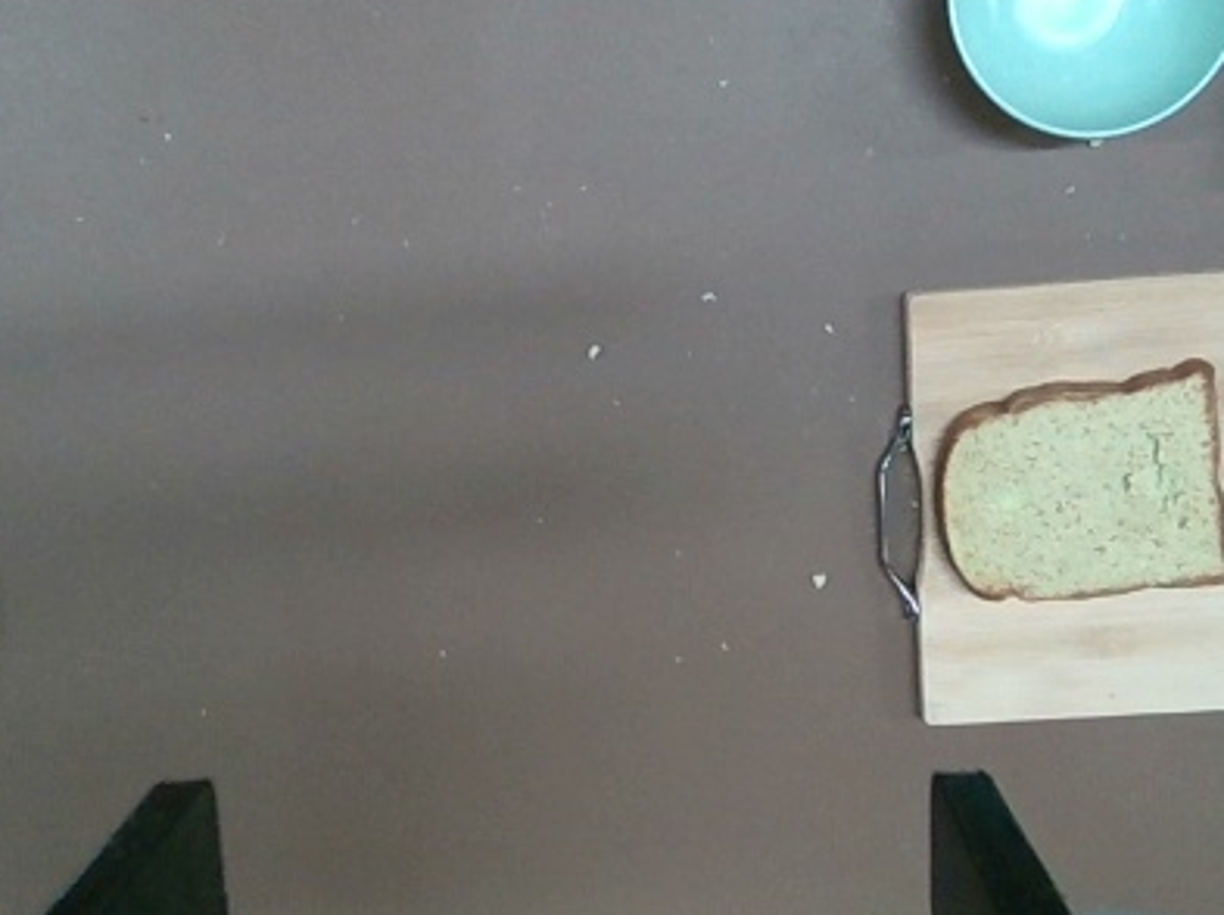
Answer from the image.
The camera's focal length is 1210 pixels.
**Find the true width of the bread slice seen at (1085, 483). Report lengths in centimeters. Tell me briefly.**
Around 14.1 centimeters, I'd say.

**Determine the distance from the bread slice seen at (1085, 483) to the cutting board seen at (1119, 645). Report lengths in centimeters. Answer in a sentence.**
I get 9.2 centimeters.

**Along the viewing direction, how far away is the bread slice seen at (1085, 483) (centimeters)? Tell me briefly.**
About 62.0 centimeters from the camera.

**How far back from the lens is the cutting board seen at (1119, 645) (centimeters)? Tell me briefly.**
About 63.5 centimeters.

